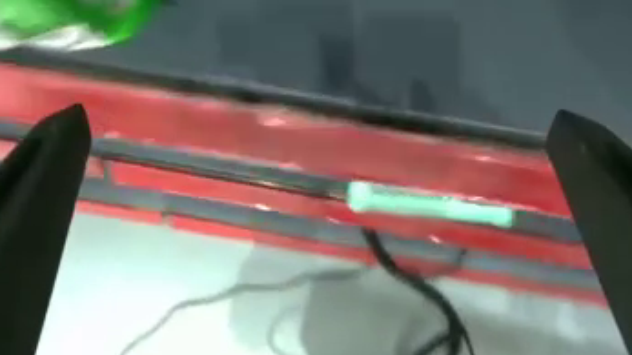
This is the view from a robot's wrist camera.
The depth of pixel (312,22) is 275 mm.
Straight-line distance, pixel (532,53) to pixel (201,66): 151 mm.
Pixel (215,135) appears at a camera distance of 284 mm.
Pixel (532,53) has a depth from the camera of 278 mm.
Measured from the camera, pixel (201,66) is 270 mm away.
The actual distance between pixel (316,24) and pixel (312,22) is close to 2 mm.
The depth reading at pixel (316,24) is 275 mm.
